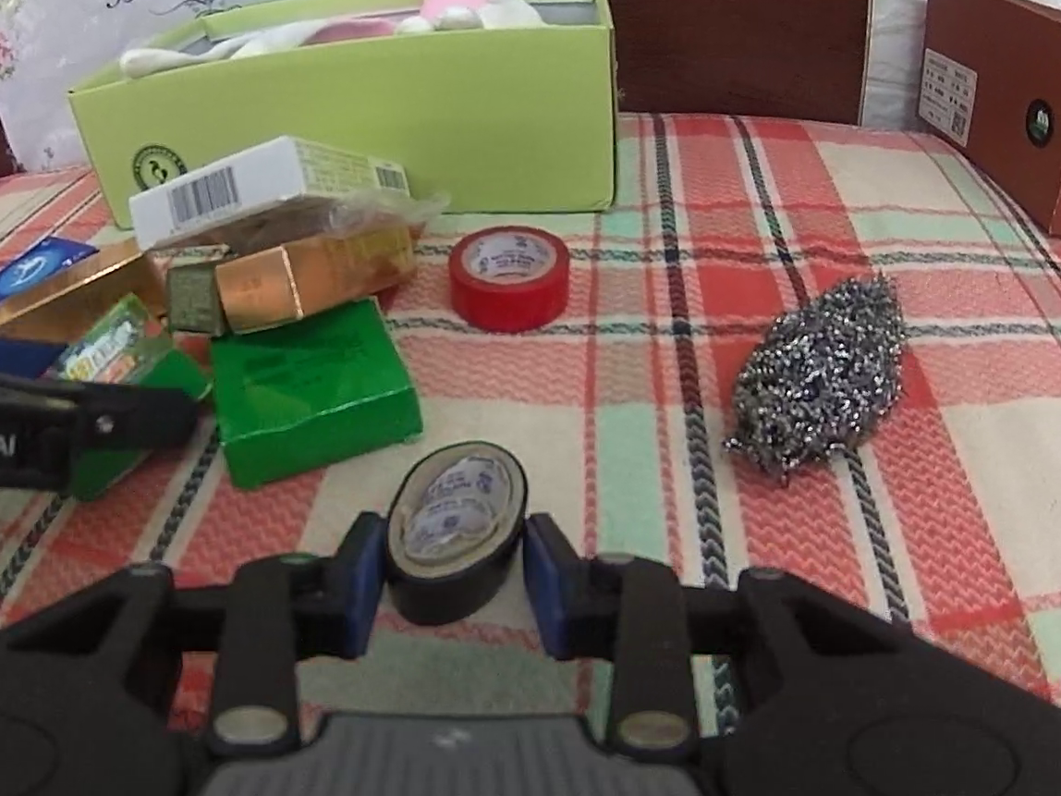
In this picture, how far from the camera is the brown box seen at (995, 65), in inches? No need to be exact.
11 in.
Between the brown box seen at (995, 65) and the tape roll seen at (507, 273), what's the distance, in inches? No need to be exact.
13 in.
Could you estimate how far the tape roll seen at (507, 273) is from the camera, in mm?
258 mm.
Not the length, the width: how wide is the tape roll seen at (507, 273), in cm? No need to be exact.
4 cm.
